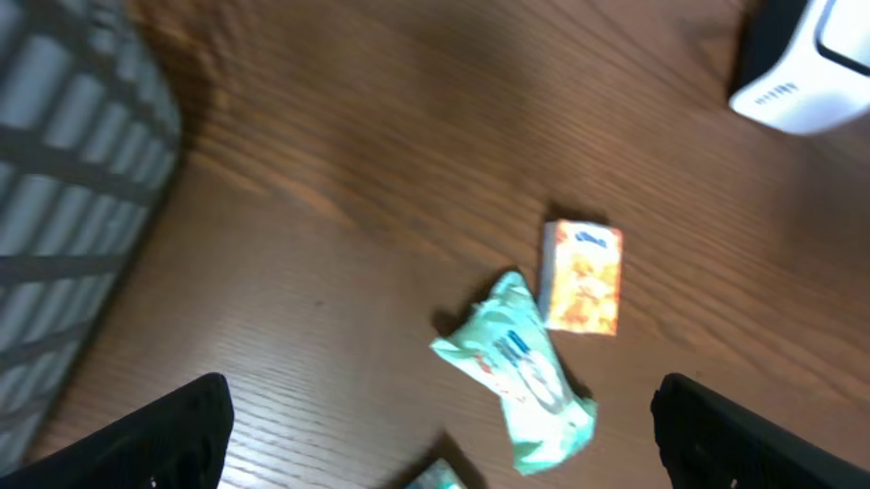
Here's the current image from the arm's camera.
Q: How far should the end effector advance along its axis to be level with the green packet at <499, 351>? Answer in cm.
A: about 14.7 cm
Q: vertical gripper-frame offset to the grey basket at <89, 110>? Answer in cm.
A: up: 4.9 cm
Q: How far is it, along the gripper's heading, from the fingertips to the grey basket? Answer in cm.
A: about 7.6 cm
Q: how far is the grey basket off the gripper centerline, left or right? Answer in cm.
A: left: 11.3 cm
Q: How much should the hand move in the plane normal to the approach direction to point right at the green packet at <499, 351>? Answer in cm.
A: right: 3.8 cm / down: 10.8 cm
